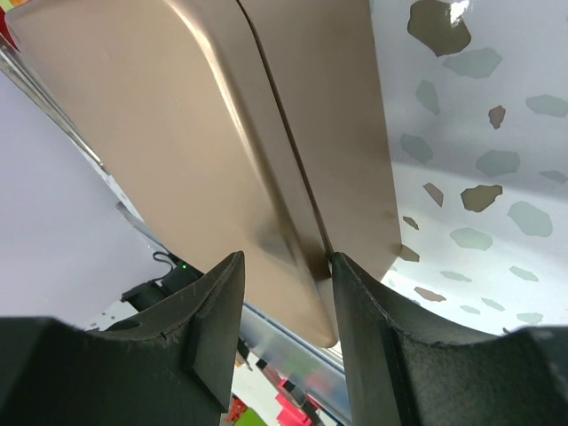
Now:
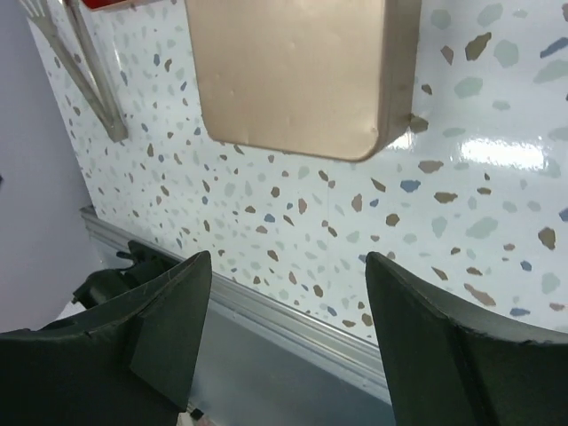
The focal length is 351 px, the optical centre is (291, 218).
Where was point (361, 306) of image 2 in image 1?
hidden
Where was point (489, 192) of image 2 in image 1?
hidden
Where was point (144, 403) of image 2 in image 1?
on the gripper
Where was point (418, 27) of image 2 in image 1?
[383, 151]
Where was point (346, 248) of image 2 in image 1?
hidden
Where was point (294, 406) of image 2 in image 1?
[336, 392]
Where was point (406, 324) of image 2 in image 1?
on the gripper
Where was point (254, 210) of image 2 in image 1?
hidden
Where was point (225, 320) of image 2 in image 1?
[261, 320]
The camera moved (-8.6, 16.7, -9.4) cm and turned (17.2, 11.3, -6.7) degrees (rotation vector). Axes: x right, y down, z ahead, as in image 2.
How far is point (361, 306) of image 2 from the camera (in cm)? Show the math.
Same point in image 1: hidden, so can't triangulate
Depth by eye ≈ 42.1 cm
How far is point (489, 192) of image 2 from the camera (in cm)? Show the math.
Same point in image 1: hidden, so can't triangulate
Depth by eye ≈ 28.3 cm
